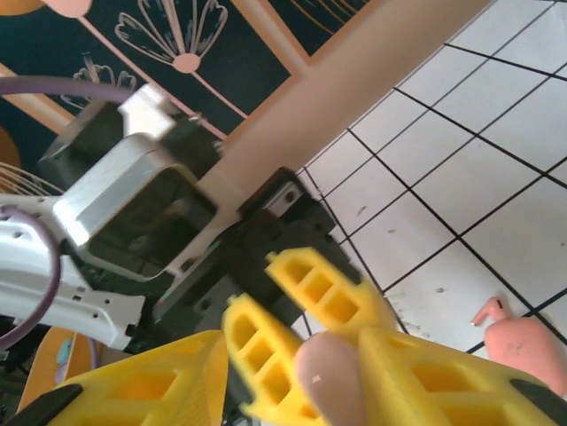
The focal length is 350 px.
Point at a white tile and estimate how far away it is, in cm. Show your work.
Pixel: (469, 185)
Endpoints: (437, 212), (508, 156)
Span in pixels = sqrt((508 - 437)^2 + (212 - 156)^2) = 90 px
Actual span: about 9.5 cm
Depth = focal length * actual span / span in pixels = 350 * 9.5 / 90 = 36.9 cm
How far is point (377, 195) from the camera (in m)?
0.474
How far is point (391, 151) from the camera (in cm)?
50.4
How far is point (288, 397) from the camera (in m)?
0.121
